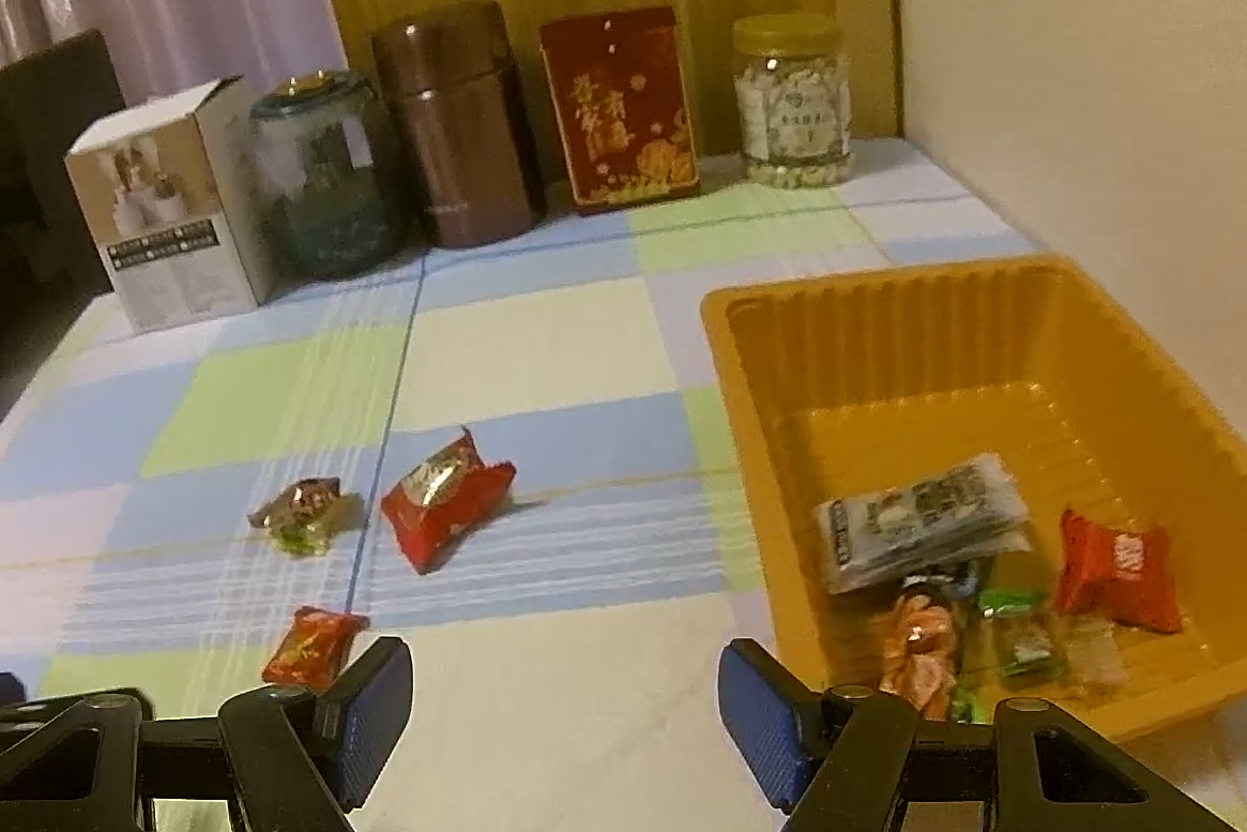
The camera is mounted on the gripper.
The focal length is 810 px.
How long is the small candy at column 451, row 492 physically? ~56 millimetres
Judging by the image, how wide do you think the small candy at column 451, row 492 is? ~39 millimetres
